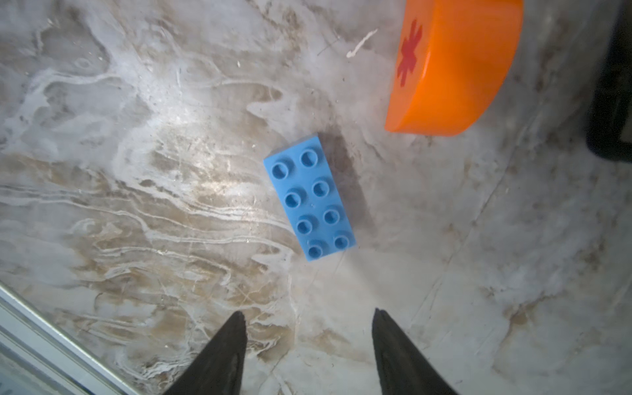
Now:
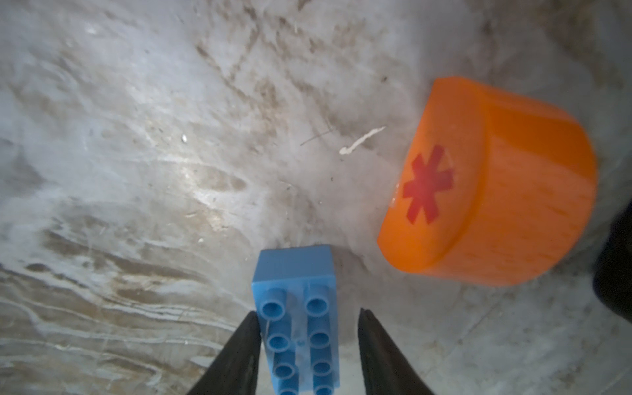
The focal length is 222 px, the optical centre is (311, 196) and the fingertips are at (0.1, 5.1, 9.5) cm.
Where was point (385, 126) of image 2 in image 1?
[378, 28]
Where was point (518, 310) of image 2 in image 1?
[523, 184]
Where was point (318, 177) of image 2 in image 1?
[333, 79]
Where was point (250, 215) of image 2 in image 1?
[286, 119]
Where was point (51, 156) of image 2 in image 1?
[156, 93]
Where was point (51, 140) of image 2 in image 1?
[156, 81]
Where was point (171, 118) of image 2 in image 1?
[229, 50]
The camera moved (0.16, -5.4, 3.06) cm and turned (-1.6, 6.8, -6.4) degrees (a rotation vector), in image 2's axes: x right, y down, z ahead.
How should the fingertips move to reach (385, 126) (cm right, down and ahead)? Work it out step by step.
In image 1: (378, 28)
Lens distortion: small, but non-square pixels can throw off triangulation
Estimated depth ≈ 8.2 cm
Right of the camera ≈ 2.7 cm
Down from the camera ≈ -2.4 cm
Offset = (right, down, depth) − fingertips = (2.7, -2.4, 8.2) − (0.1, 5.1, 9.5) = (2.6, -7.5, -1.3) cm
Between the fingers? no
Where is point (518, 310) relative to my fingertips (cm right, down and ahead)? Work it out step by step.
In image 1: (523, 184)
Lens distortion: small, but non-square pixels can throw off triangulation
Estimated depth ≈ 11.9 cm
Right of the camera ≈ 11.1 cm
Down from the camera ≈ 5.7 cm
Offset = (right, down, depth) − fingertips = (11.1, 5.7, 11.9) − (0.1, 5.1, 9.5) = (11.0, 0.6, 2.4) cm
Between the fingers? no
